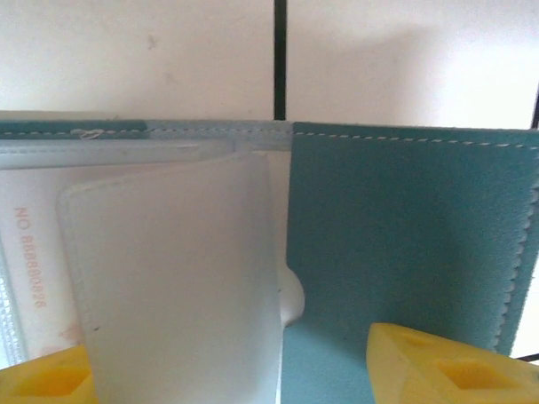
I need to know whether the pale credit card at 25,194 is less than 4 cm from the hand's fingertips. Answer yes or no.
No.
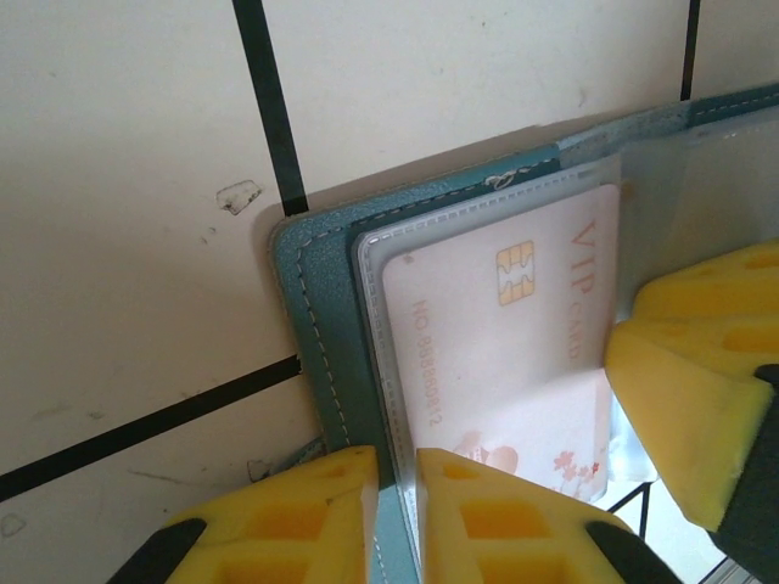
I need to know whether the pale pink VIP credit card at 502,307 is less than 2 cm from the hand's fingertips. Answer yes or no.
No.
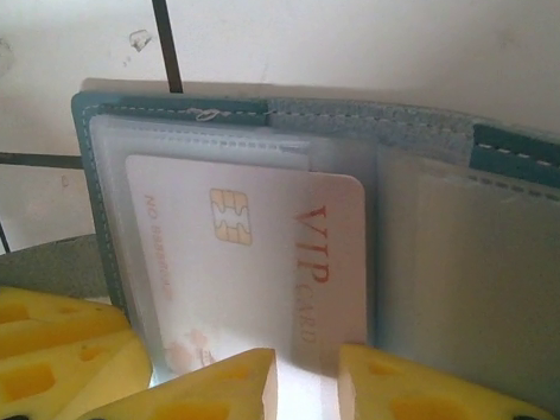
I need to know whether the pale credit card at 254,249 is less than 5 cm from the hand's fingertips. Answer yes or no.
Yes.
